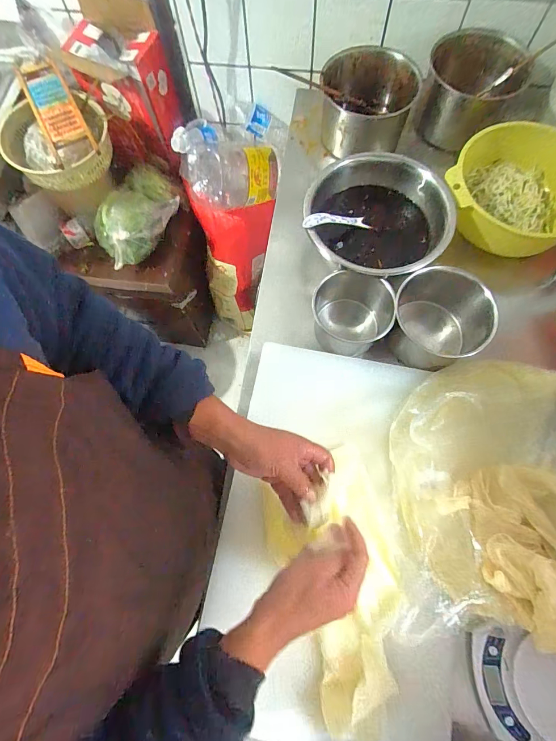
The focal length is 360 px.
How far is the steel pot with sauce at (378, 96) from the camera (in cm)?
78.4
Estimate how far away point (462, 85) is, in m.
0.701
